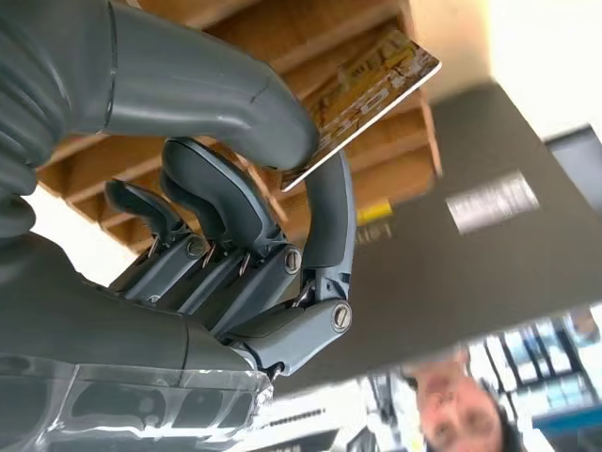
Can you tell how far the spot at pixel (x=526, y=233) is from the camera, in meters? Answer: Roughly 0.296 meters from the viewpoint.
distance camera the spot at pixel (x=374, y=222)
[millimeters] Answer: Roughly 360 millimeters from the viewpoint.
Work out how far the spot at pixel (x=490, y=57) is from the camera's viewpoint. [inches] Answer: Approximately 14.5 inches.
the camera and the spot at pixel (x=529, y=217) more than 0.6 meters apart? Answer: nope
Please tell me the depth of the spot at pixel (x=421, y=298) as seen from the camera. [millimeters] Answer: 306 millimeters from the camera.
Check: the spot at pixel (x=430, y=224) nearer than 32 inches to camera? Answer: yep
